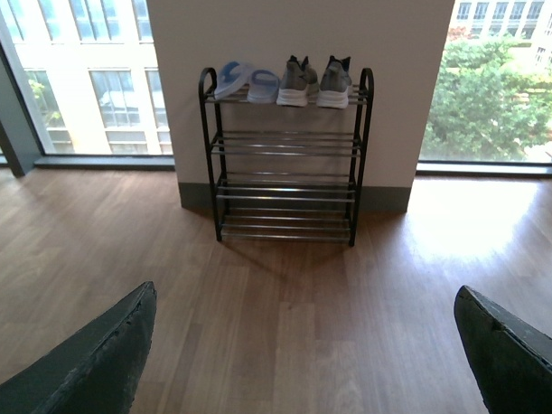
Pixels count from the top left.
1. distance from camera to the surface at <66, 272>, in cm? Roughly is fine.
That's 113 centimetres.
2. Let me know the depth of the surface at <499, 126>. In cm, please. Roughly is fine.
The depth is 177 centimetres.
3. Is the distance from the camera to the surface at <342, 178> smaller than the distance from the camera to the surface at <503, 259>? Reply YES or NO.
NO
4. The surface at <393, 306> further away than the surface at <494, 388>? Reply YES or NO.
YES
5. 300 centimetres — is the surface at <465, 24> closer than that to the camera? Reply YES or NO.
YES
